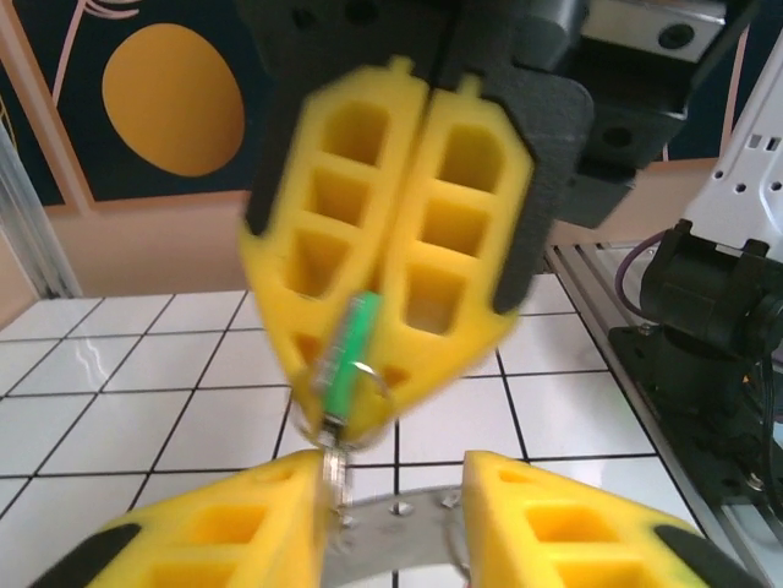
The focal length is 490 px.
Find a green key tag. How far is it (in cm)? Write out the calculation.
Pixel: (357, 327)
Endpoints: (329, 422), (366, 292)
Apparent span = √((366 − 329)² + (422 − 292)²) = 135 px
Real span ≈ 2.2 cm
Distance = focal length × real span / apparent span = 490 × 2.2 / 135 = 8.0 cm
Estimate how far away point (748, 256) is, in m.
0.302
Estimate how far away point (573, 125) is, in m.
0.080
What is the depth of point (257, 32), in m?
0.110
